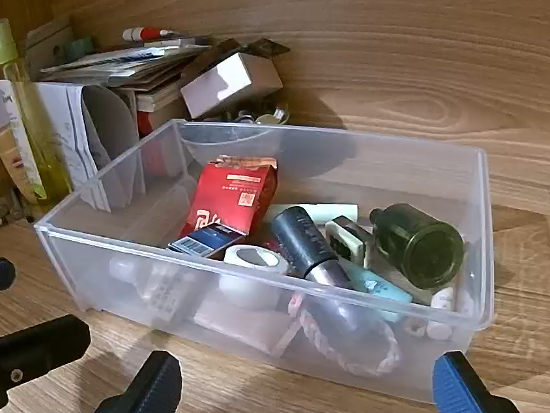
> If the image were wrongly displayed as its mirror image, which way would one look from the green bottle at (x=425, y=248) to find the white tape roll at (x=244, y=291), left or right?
right
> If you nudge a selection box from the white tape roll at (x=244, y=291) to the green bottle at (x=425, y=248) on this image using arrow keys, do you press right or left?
right
